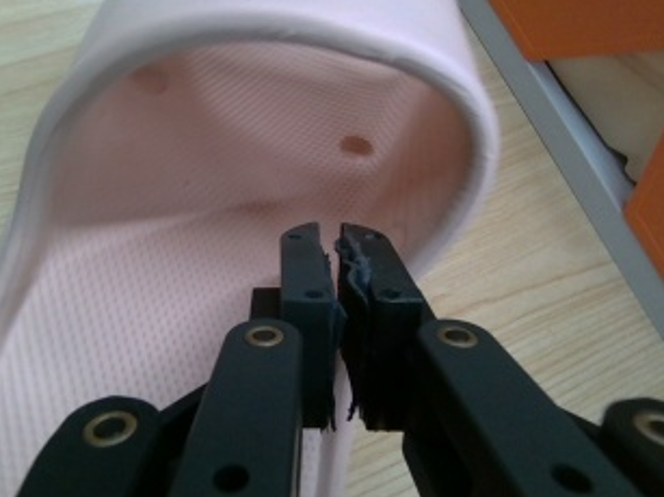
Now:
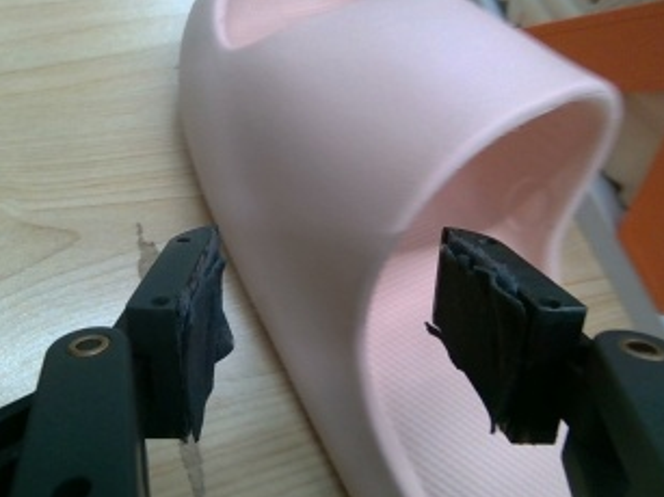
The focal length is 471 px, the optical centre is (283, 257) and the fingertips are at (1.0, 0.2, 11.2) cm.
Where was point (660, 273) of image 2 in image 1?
out of view
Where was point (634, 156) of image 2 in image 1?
[640, 124]
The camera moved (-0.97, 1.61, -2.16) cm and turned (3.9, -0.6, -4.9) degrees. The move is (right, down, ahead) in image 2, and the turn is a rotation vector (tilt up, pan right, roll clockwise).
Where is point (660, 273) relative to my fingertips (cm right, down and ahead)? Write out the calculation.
In image 1: out of view, so can't triangulate
Depth ≈ 18.2 cm
Right of the camera = (x - centre x) · depth / focal length = (660 - 283) · 18.2 / 471 = 14.6 cm
Down from the camera = (y - centre y) · depth / focal length = (273 - 257) · 18.2 / 471 = 0.6 cm
Offset = (right, down, depth) - fingertips = (14.6, 0.6, 18.2) - (1.0, 0.2, 11.2) = (13.6, 0.4, 7.0) cm
Between the fingers? no
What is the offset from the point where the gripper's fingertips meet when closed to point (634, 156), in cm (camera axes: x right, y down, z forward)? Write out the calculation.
In image 1: (640, 124)
Lens distortion: small
With the camera's turn undone = (640, 124) rotated by (-3.9, 0.6, 4.9) degrees = (651, 188)
Shift in y = 188 - 156 = 32 px
Pixels from centre = 188 - 257 = -69 px
Depth = (focal length · move down - pixels from centre · move ahead) / shift = (471 · 1.61 - (-69) · (-2.16)) / 32 = (758.31 - 149.04) / 32 = 609.27 / 32 = 19.0 cm
Right of the camera = (x - centre x) · depth / focal length = (634 - 283) · 19.0 / 471 = 14.2 cm
Down from the camera = (y - centre y) · depth / focal length = (156 - 257) · 19.0 / 471 = -4.1 cm
Offset = (right, down, depth) - fingertips = (14.2, -4.1, 19.0) - (1.0, 0.2, 11.2) = (13.2, -4.3, 7.8) cm
Between the fingers? no
